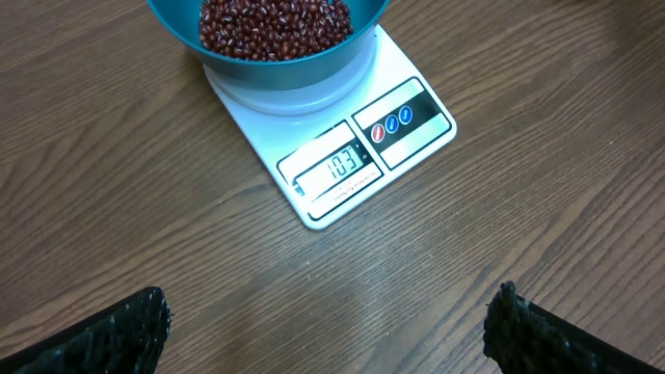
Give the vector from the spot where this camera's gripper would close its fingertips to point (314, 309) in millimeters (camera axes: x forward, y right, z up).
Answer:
(162, -14, -59)

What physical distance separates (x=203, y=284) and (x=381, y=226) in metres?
0.15

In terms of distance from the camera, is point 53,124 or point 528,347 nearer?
point 528,347

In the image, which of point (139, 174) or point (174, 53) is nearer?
point (139, 174)

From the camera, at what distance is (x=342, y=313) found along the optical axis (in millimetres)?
257

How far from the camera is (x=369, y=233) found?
273 mm

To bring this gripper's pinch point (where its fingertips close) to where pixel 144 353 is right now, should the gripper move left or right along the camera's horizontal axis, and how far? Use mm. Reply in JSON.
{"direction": "left", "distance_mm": 47}

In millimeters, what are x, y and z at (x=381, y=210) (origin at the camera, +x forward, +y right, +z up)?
(278, 39, -18)

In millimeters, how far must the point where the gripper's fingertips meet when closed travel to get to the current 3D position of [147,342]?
48

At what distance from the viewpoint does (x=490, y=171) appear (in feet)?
0.95

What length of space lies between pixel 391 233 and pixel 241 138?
0.491ft

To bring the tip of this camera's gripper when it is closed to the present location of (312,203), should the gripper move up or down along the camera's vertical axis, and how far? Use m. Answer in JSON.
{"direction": "up", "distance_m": 0.022}

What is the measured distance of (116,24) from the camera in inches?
12.52

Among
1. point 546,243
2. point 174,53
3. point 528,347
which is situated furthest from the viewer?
point 174,53

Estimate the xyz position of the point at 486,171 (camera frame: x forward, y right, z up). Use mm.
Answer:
(288, 131, 14)

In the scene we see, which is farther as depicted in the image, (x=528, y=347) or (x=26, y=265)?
(x=26, y=265)

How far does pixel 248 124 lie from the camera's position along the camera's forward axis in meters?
0.27

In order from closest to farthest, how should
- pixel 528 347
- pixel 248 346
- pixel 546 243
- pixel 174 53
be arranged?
pixel 528 347, pixel 248 346, pixel 546 243, pixel 174 53

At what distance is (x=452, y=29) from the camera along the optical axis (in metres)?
0.32

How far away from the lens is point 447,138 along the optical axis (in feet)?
0.92

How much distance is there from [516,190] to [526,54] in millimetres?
137

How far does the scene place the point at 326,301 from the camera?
0.849 feet

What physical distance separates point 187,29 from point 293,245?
180 mm

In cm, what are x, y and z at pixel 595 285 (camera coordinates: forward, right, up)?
(26.6, 20.9, -7.8)

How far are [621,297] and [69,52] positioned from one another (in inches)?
20.50

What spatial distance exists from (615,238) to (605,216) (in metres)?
0.02

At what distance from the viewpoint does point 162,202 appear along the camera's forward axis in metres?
0.28
